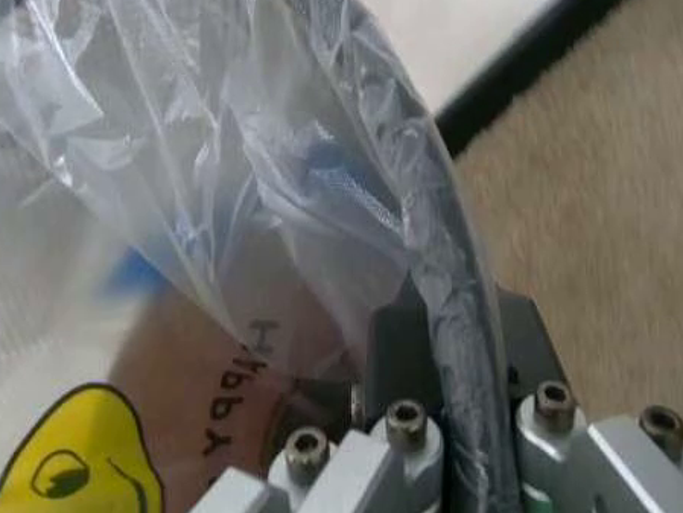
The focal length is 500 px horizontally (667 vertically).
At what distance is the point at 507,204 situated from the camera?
0.459 m

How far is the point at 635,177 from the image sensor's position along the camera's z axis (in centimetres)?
39.2

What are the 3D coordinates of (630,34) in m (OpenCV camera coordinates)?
(0.268, -0.155, 0.441)

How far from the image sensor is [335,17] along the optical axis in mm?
114

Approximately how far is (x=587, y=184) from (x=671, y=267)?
9.1cm

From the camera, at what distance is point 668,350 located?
1.087 ft

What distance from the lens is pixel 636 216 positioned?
37.9cm

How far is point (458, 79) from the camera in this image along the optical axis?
0.476 metres

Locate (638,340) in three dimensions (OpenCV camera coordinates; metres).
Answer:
(0.221, 0.047, 0.347)

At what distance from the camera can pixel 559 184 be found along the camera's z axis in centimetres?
43.3

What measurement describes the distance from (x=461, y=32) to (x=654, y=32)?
0.572ft

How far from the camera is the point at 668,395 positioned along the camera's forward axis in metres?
0.322

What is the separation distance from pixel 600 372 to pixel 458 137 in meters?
0.231

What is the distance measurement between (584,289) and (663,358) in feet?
0.237

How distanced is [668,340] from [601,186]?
117mm

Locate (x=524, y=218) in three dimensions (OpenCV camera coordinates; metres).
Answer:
(0.168, -0.026, 0.443)

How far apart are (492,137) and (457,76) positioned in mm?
61

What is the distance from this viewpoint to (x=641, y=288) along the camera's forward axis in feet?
1.177
